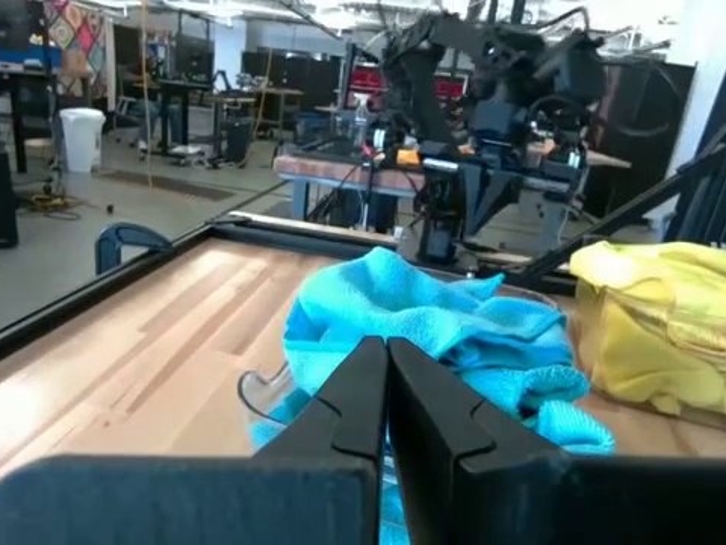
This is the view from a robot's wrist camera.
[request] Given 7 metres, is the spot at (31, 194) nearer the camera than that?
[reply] yes
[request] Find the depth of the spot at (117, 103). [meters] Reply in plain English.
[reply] The spot at (117, 103) is at a depth of 4.63 metres.
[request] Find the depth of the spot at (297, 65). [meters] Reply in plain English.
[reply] Along the camera's viewing axis, the spot at (297, 65) is 4.68 metres out.
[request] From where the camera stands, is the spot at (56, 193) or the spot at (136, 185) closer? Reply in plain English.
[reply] From the camera's viewpoint, the closer of the spot at (56, 193) and the spot at (136, 185) is the spot at (56, 193).
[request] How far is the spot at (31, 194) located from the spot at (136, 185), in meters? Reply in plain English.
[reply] Measured point to point, the spot at (31, 194) and the spot at (136, 185) are 0.91 metres apart.
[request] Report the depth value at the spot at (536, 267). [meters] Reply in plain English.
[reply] Along the camera's viewing axis, the spot at (536, 267) is 0.74 metres out.
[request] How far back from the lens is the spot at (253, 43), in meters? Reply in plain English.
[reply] The spot at (253, 43) has a depth from the camera of 4.71 metres.
